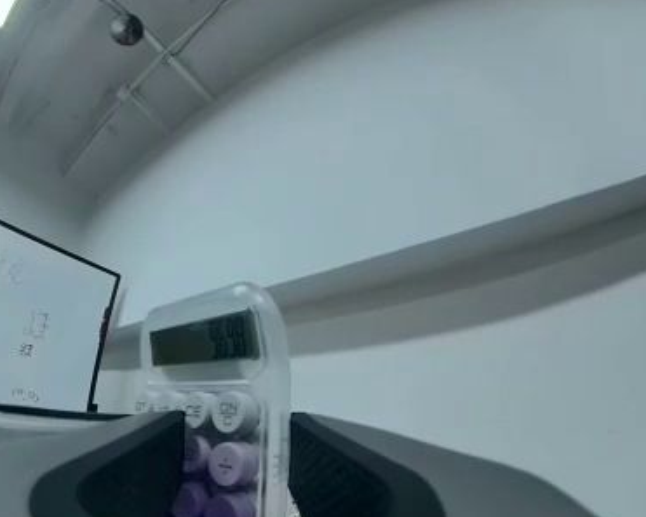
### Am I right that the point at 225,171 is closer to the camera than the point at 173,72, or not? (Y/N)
Y

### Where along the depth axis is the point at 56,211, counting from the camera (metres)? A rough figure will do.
It's 1.52 m away.

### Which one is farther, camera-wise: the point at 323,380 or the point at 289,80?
My answer is the point at 289,80.

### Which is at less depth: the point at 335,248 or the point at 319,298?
Pretty sure it's the point at 335,248.

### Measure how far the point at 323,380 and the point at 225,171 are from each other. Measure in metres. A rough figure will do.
About 0.86 m apart.

